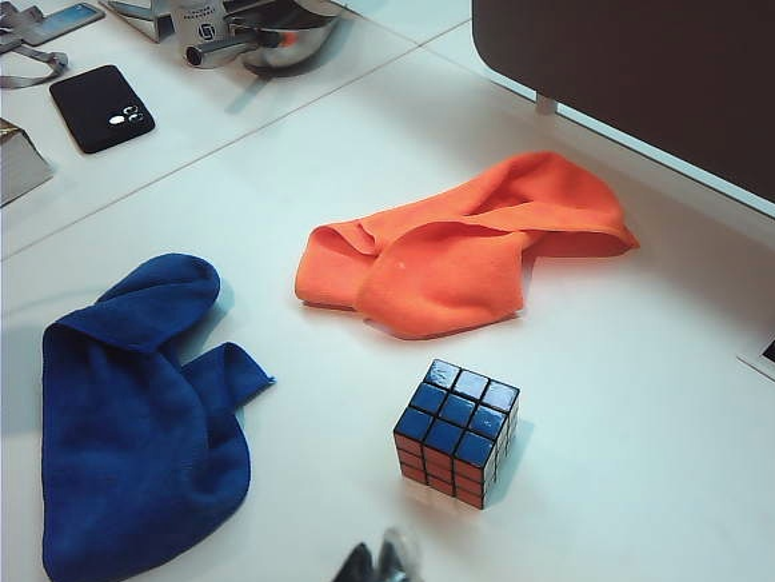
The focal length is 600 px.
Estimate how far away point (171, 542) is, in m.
0.361
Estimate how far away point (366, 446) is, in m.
0.409
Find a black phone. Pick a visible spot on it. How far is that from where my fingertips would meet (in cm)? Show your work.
Where the fingertips would meet: pixel (377, 554), depth ≈ 9.6 cm
Black phone: pixel (102, 108), depth ≈ 67.2 cm
Ahead = object depth − fingertip depth = 67.2 − 9.6 = 57.6 cm
Right of the fingertips ≈ -35.8 cm
Down from the fingertips ≈ -26.8 cm
Straight-line distance = √(ahead² + right² + down²) = √(57.6² + (-35.8)² + (-26.8)²) = 72.9 cm
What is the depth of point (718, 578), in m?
0.345
